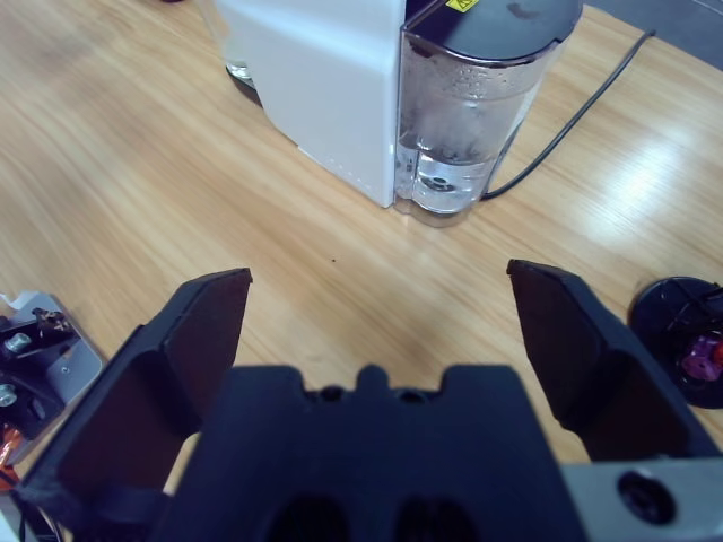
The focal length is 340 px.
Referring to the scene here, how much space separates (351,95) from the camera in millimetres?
234

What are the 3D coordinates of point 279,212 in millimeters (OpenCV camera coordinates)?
(-91, -75, 335)

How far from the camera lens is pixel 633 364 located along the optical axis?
6.8cm

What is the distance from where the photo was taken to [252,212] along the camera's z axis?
336 mm

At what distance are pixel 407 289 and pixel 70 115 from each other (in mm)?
457

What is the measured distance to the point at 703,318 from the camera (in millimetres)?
269

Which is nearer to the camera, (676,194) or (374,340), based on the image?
(374,340)

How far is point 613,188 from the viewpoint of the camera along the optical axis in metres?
0.332

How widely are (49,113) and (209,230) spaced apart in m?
0.294

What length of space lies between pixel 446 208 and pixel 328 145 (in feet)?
0.411

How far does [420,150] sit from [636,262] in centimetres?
22.8

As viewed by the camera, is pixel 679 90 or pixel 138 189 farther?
pixel 679 90

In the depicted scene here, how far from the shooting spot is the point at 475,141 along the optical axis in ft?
0.718

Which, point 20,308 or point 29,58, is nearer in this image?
point 20,308

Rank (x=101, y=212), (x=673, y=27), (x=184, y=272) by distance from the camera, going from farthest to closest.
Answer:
(x=673, y=27), (x=101, y=212), (x=184, y=272)

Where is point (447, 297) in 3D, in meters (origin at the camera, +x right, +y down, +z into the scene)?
(0.068, 0.009, 0.298)

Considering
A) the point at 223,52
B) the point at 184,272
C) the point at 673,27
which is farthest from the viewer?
the point at 673,27

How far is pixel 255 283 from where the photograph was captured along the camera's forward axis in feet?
1.011

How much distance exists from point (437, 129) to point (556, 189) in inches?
7.27

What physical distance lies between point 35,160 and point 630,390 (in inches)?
21.95

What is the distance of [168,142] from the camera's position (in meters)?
0.372

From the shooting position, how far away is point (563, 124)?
362 mm

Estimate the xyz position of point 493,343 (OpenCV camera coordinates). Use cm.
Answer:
(10.3, 4.7, 28.2)
